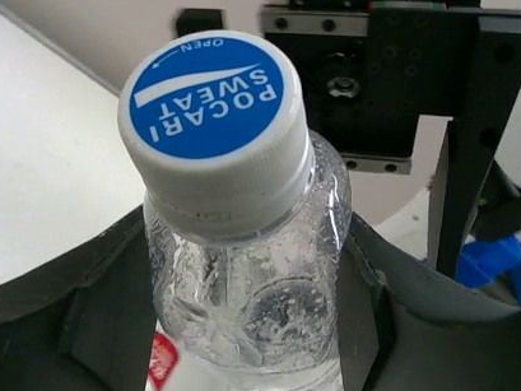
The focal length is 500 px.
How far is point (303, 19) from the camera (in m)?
0.21
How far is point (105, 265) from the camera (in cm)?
9.1
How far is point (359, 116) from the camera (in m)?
0.23
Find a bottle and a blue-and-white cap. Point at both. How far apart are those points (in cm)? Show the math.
Bottle: pixel (247, 200), depth: about 9.1 cm
Blue-and-white cap: pixel (213, 127), depth: about 8.5 cm
Offset across the image: about 1.4 cm
Depth offset = 9.1 - 8.5 = 0.6 cm
Distance = sqrt(offset across the image^2 + depth offset^2) = sqrt(1.4^2 + 0.6^2) = 1.5 cm
